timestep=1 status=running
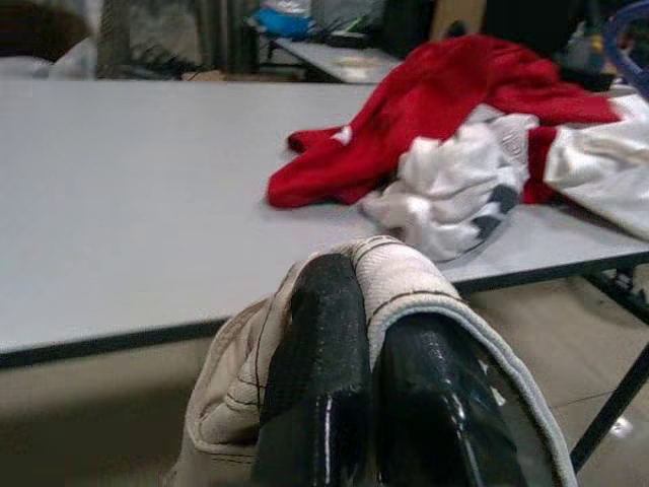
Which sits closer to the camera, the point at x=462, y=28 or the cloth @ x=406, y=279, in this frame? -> The cloth @ x=406, y=279.
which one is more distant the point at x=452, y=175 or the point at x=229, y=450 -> The point at x=452, y=175.
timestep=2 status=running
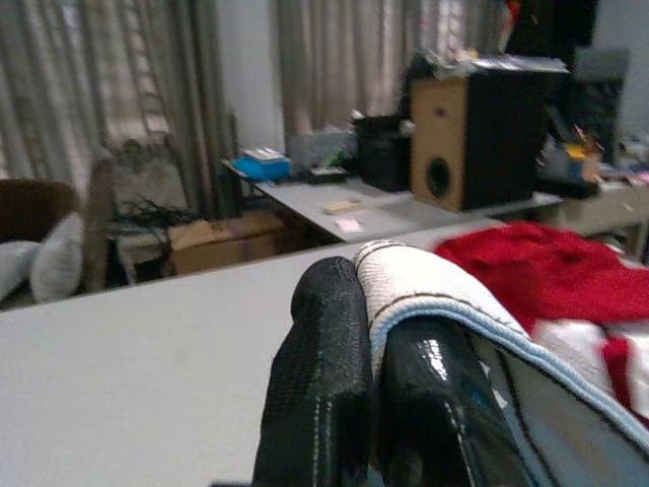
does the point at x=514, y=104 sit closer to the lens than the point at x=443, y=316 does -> No.
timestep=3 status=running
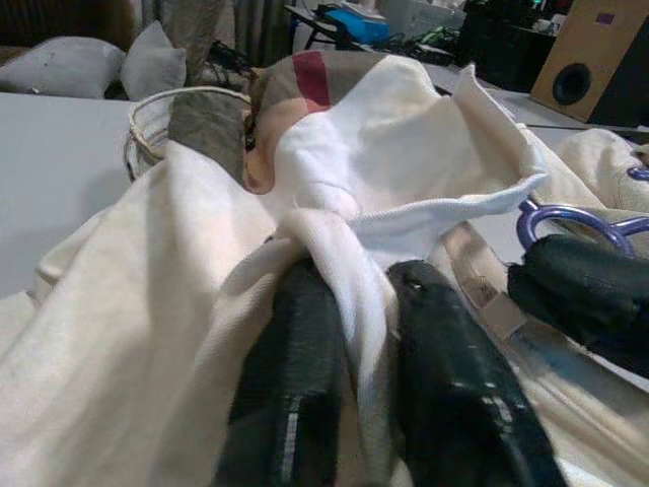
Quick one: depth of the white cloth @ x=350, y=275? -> 7.4 cm.
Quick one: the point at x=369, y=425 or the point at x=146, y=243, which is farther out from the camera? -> The point at x=146, y=243.
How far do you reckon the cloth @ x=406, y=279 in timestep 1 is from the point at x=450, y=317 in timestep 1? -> 1.1 cm.
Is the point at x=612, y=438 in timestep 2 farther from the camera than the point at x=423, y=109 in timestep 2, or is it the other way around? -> The point at x=423, y=109 in timestep 2.
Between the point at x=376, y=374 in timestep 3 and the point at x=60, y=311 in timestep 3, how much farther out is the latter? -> 9.2 cm.
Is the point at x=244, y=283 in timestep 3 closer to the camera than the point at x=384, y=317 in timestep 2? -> No.
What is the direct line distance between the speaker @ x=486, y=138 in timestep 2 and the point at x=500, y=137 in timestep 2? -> 3.7 cm.
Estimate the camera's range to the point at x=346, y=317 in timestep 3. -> 7.0 cm.
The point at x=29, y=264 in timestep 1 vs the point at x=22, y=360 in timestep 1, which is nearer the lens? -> The point at x=22, y=360 in timestep 1.
